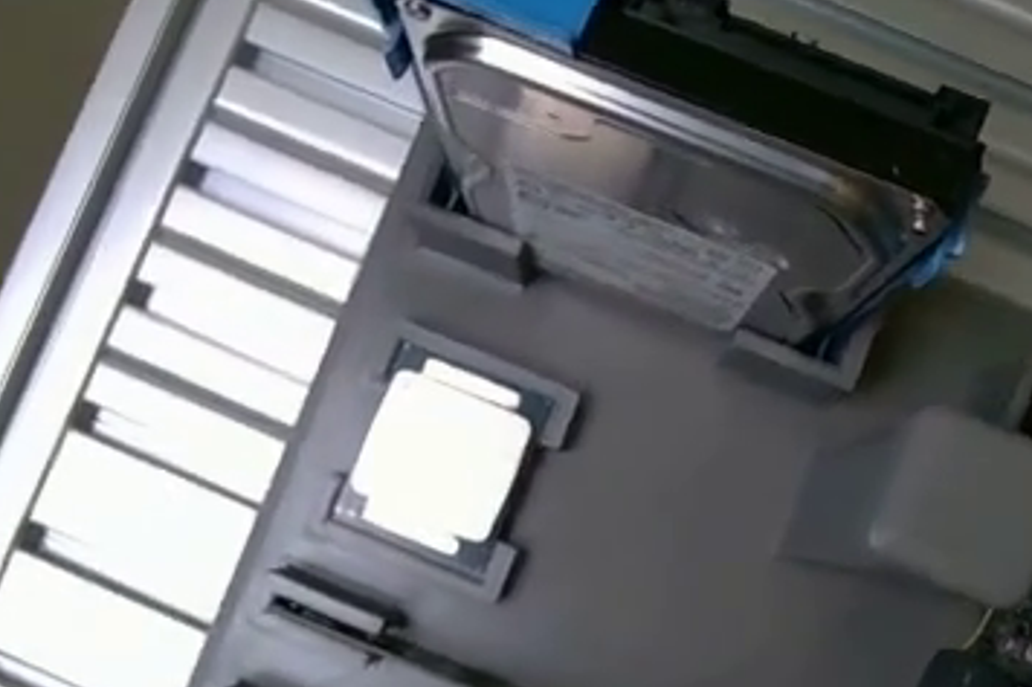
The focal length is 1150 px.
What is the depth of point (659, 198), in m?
0.222
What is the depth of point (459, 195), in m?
0.309
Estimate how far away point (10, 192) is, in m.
1.272
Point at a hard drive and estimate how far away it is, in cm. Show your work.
Location: (691, 163)
Opposite edges: (384, 17), (941, 264)
Apparent size = √((941 - 384)² + (264 - 17)²) = 609 px
True size ≈ 10.9 cm
Depth = focal length × true size / apparent size = 1150 × 10.9 / 609 = 20.6 cm
